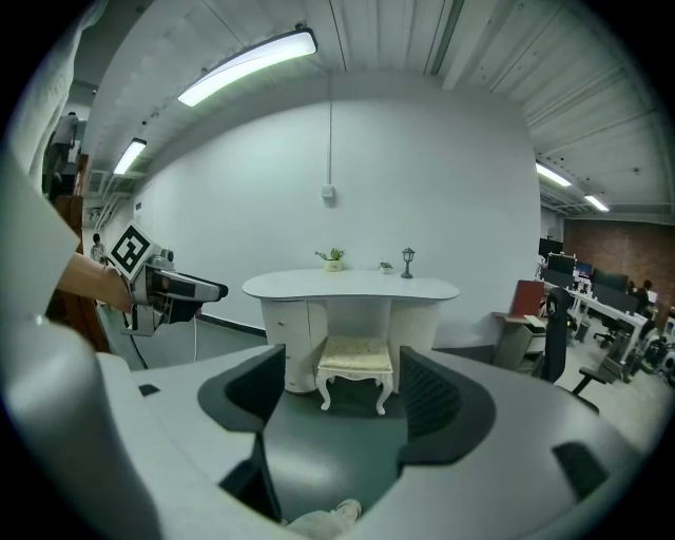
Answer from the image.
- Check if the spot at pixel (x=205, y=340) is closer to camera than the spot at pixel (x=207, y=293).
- Nope.
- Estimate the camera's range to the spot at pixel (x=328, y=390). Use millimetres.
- I'd say 965 mm.
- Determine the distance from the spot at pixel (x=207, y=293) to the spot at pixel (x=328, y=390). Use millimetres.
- About 1140 mm.
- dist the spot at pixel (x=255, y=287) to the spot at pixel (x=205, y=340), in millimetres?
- 1329 mm or so.
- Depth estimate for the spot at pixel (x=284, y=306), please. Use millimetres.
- It's roughly 760 mm from the lens.
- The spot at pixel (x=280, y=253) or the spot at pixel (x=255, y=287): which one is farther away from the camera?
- The spot at pixel (x=280, y=253) is the farther one.
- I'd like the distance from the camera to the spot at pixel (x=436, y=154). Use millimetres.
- 981 mm from the camera.
